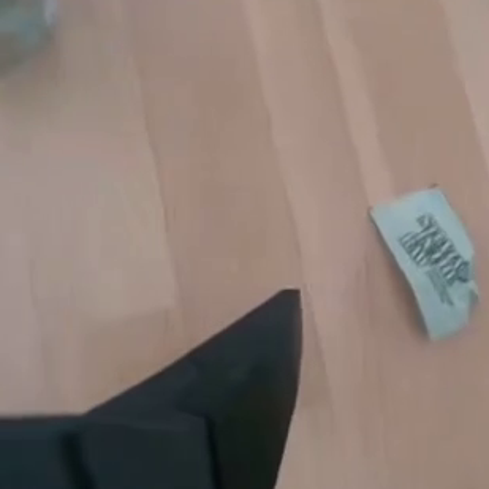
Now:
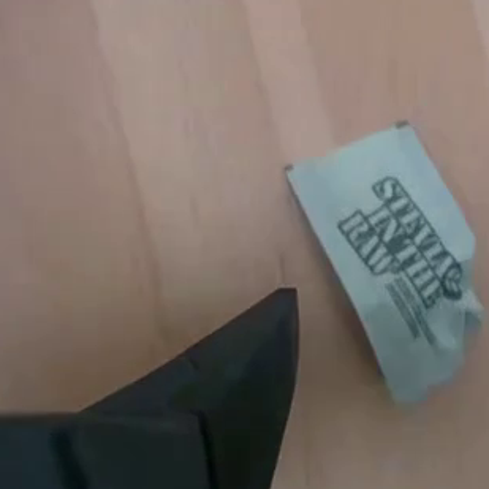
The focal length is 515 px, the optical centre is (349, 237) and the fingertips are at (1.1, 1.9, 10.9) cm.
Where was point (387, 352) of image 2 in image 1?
[428, 309]
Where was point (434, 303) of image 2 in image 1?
[452, 283]
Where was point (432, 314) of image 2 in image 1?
[452, 289]
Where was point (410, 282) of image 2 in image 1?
[439, 271]
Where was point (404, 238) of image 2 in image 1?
[435, 247]
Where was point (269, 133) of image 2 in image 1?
[360, 189]
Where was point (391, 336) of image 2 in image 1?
[429, 300]
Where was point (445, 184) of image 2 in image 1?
[458, 218]
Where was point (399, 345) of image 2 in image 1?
[434, 306]
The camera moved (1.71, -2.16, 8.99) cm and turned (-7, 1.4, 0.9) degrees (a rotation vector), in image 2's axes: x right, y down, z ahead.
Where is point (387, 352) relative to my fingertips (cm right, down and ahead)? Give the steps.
In image 1: (428, 309)
Lens distortion: small
Corrected for the turn = (428, 309) rotated by (7, -1.4, -0.9) degrees = (415, 244)
Disparity in y = 244 - 352 = -108 px
Pixels from centre = 244 - 237 = 7 px
Depth = (focal length * move down - pixels from centre * move ahead) / disparity = (515 * (-2.16) - 7 * 8.99) / (-108) = (-1112.4 - 62.93) / (-108) = -1175.33 / (-108) = 10.9 cm
Right of the camera = (x - centre x) * depth / focal length = (387 - 349) * 10.9 / 515 = 0.8 cm
Down from the camera = (y - centre y) * depth / focal length = (352 - 237) * 10.9 / 515 = 2.4 cm
Offset = (right, down, depth) - fingertips = (0.8, 2.4, 10.9) - (1.1, 1.9, 10.9) = (-0.3, 0.5, 0.0) cm
Would the fingertips close on that exact spot? yes
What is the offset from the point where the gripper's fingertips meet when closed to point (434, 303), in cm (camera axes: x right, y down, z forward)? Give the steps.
In image 1: (452, 283)
Lens distortion: small
Corrected for the turn = (452, 283) rotated by (7, -1.4, -0.9) degrees = (439, 218)
Disparity in y = 218 - 303 = -85 px
Pixels from centre = 218 - 237 = -19 px
Depth = (focal length * move down - pixels from centre * move ahead) / disparity = (515 * (-2.16) - (-19) * 8.99) / (-85) = (-1112.4 - (-170.81)) / (-85) = -941.59 / (-85) = 11.1 cm
Right of the camera = (x - centre x) * depth / focal length = (434 - 349) * 11.1 / 515 = 1.8 cm
Down from the camera = (y - centre y) * depth / focal length = (303 - 237) * 11.1 / 515 = 1.4 cm
Offset = (right, down, depth) - fingertips = (1.8, 1.4, 11.1) - (1.1, 1.9, 10.9) = (0.7, -0.5, 0.2) cm
Would the fingertips close on that exact spot? yes
